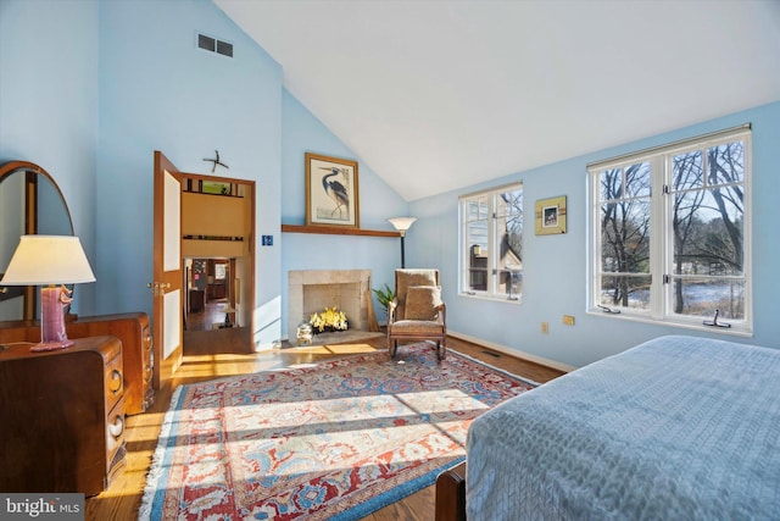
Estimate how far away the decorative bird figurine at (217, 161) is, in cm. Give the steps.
Edge pixels: (214, 150), (228, 169)
True span ≈ 26.8 cm
Span in pixels = √((228 - 214)² + (169 - 150)²) = 24 px
Focal length ≈ 320 px
Depth = focal length × true span / span in pixels = 320 × 26.8 / 24 = 357.3 cm
